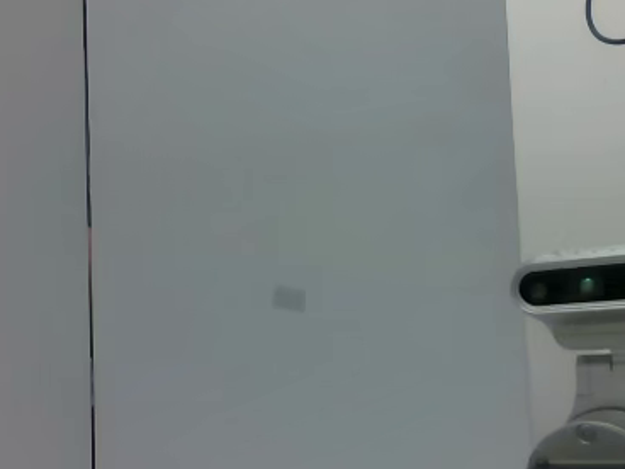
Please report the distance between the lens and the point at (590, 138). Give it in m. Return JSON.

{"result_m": 1.722}

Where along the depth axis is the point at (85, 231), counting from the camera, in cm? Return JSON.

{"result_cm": 88.5}

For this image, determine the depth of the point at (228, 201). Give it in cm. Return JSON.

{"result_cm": 86.8}

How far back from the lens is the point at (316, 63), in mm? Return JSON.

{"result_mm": 859}

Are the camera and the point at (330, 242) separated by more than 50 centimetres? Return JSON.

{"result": true}

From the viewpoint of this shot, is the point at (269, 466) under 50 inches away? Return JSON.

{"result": true}

